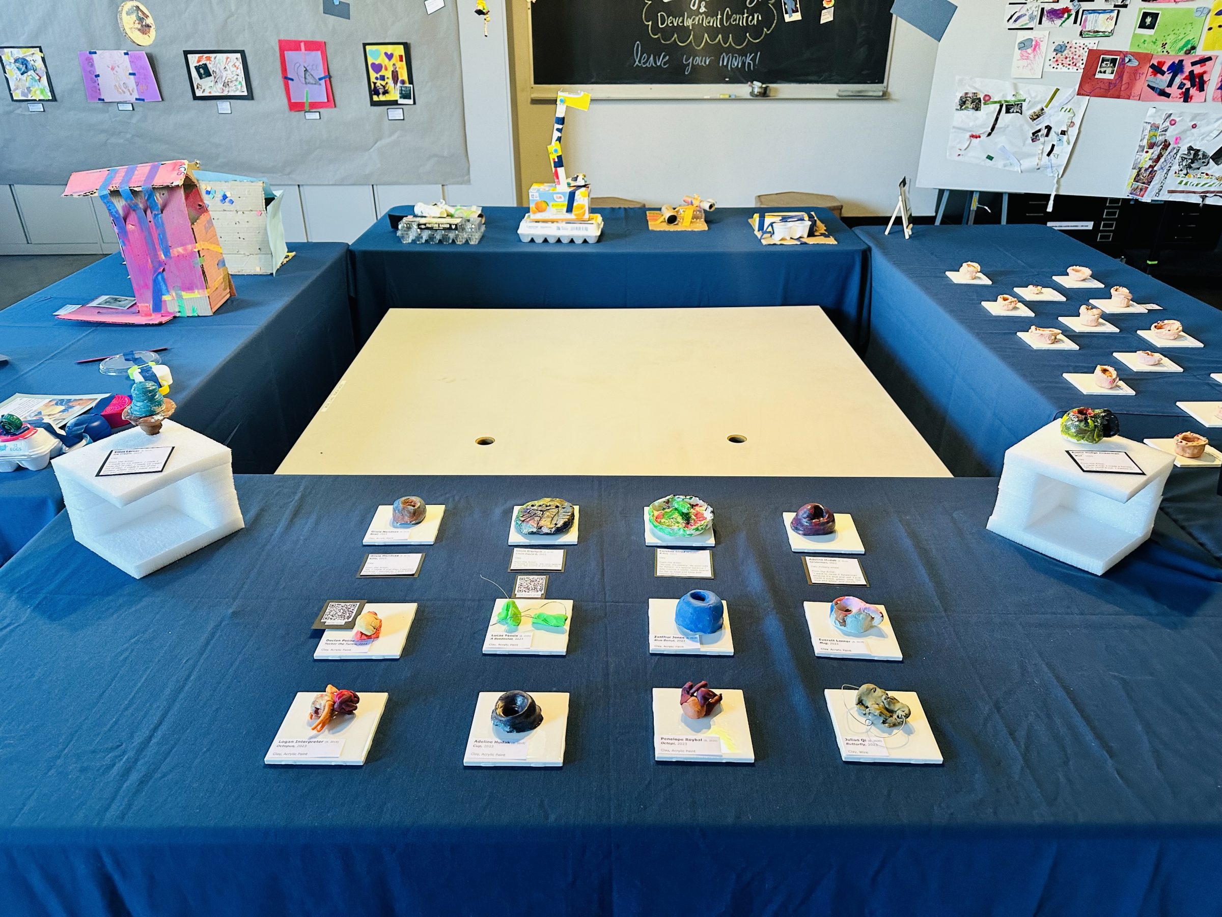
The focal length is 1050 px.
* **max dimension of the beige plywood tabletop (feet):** 4.3
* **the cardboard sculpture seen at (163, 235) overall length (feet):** 1.3
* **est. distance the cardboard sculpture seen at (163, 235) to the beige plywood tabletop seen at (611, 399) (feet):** 3.7
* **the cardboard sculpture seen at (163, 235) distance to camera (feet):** 8.1
